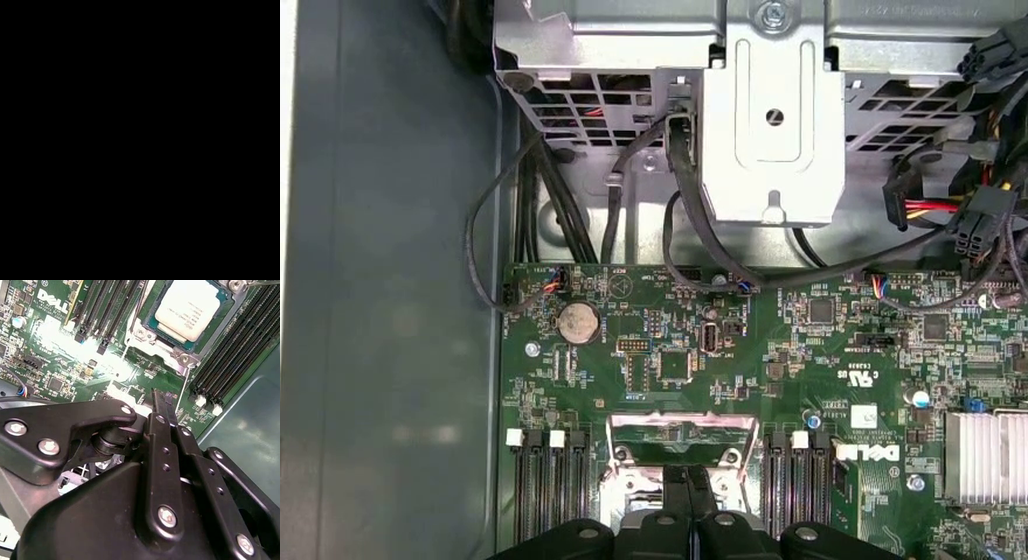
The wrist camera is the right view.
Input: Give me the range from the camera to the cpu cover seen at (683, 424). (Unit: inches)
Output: It's 9.1 inches away.
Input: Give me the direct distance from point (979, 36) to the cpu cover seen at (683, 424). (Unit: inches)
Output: I get 7.8 inches.
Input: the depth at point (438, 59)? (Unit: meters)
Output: Maybe 0.169 meters.
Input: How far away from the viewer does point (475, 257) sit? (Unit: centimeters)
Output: About 20.8 centimeters.
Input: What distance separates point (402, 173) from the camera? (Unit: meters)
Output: Approximately 0.147 meters.
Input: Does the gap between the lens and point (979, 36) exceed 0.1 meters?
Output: Yes
